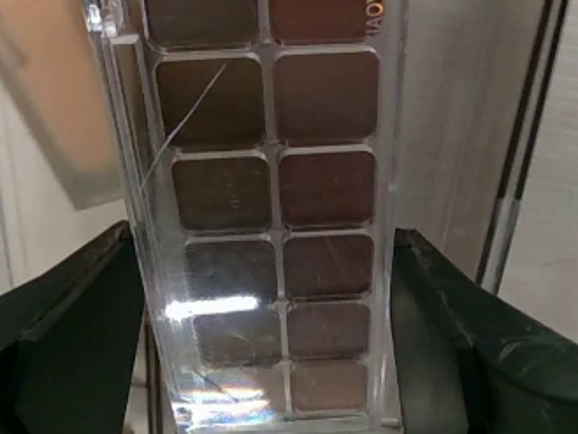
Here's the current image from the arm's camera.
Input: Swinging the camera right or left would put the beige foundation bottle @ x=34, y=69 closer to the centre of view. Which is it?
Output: Left
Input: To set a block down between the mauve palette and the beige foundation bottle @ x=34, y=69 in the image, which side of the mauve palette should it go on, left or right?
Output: Left
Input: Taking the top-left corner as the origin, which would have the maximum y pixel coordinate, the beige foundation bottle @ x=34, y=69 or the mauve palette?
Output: The mauve palette
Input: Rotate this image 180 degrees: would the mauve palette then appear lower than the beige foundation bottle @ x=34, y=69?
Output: No
